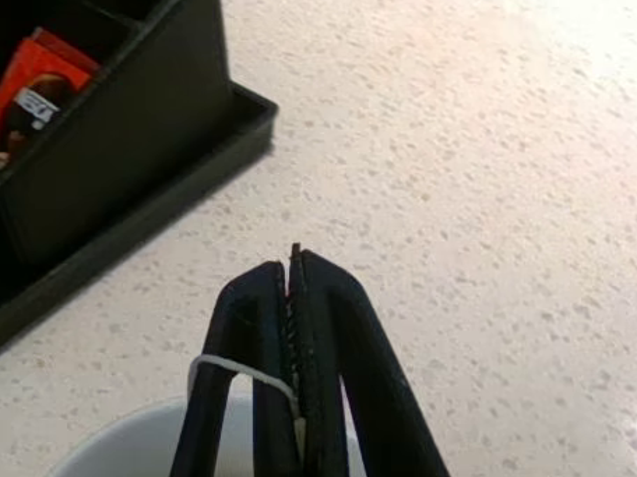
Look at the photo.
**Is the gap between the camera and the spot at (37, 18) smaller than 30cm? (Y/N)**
N

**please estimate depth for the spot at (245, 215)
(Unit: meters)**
0.383m

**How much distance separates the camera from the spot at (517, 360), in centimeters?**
33.1cm

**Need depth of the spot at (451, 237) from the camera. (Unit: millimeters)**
372mm

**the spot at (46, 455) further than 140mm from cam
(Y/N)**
Y

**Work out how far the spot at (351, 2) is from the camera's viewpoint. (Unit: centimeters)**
48.7cm

